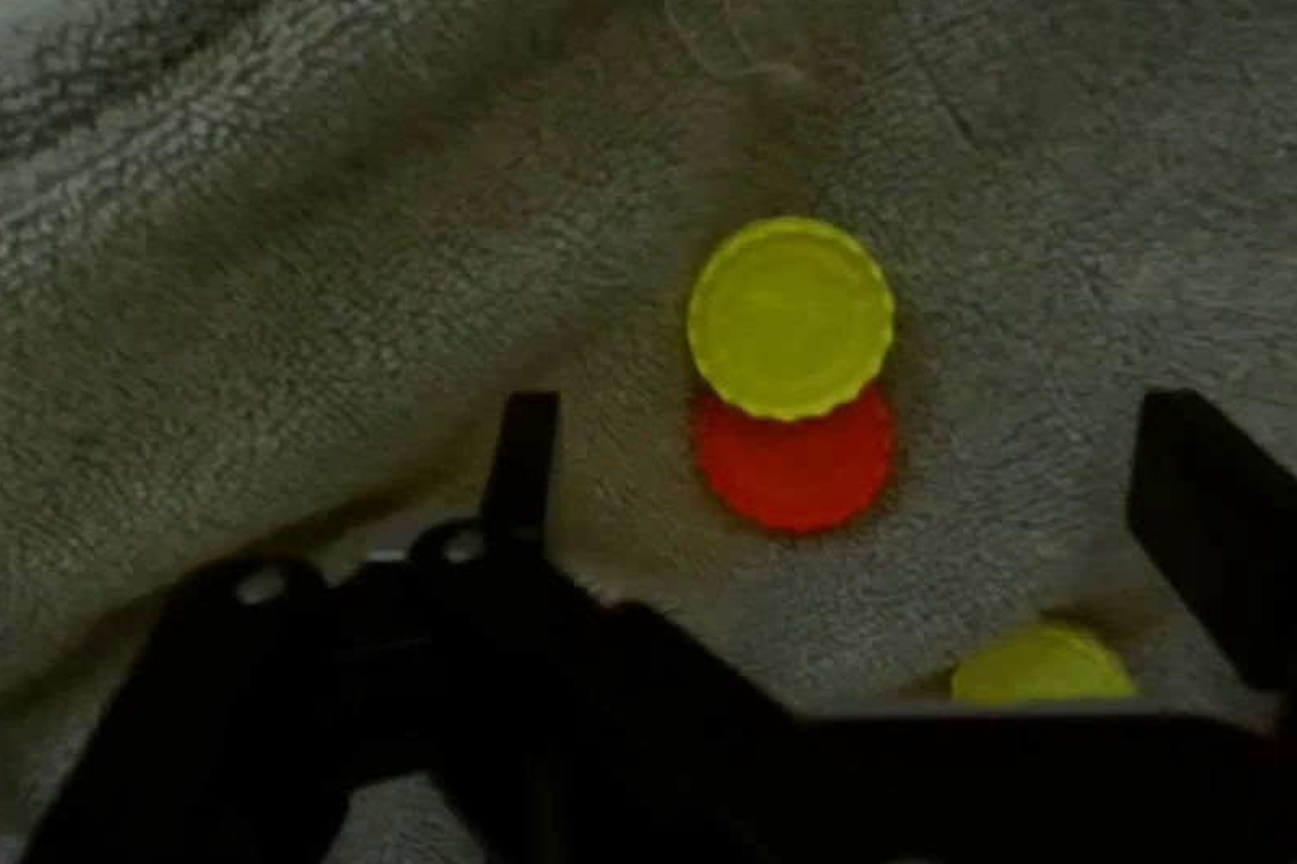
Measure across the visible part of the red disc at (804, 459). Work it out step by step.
Actual size ≈ 2.9 cm
Endpoints: (701, 465), (891, 454)
Size in the image = √((891 - 701)² + (465 - 454)²) = 190 px
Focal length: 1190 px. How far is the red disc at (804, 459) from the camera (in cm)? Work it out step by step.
Distance from the camera = focal length × actual size / size in the image = 1190 × 2.9 / 190 = 18.2 cm
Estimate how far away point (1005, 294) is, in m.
0.18
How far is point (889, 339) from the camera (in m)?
0.17
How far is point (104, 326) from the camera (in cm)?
15.8
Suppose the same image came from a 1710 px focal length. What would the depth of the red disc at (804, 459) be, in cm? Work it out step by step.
Distance from the camera = focal length × actual size / size in the image = 1710 × 2.9 / 190 = 26.1 cm
